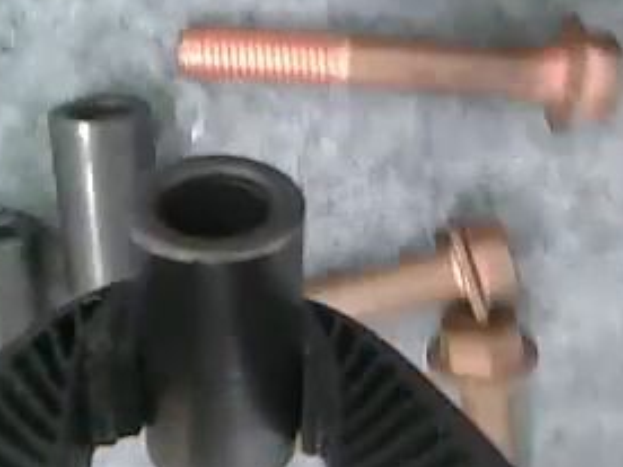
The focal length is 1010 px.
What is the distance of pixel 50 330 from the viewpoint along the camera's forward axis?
0.388ft

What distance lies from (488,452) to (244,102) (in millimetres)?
98

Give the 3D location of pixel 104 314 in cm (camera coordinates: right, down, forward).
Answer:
(-2.5, 1.0, 12.2)

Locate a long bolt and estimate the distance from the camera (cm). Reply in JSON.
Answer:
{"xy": [391, 62], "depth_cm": 17.2}

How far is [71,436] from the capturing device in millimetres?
104

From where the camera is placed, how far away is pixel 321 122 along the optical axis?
0.186 m

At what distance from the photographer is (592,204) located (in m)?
0.194

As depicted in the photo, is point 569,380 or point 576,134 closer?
point 576,134

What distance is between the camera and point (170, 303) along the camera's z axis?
0.110 metres

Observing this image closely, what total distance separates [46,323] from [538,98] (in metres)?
0.094

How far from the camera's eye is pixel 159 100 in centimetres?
18.4

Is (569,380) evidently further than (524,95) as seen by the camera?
Yes

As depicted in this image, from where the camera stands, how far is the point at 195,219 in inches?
4.77

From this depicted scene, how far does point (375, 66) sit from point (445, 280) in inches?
1.64

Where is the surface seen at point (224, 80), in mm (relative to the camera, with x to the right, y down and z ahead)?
(-16, -28, 182)

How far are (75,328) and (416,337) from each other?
3.86 inches

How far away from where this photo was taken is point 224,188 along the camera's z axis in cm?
11.8
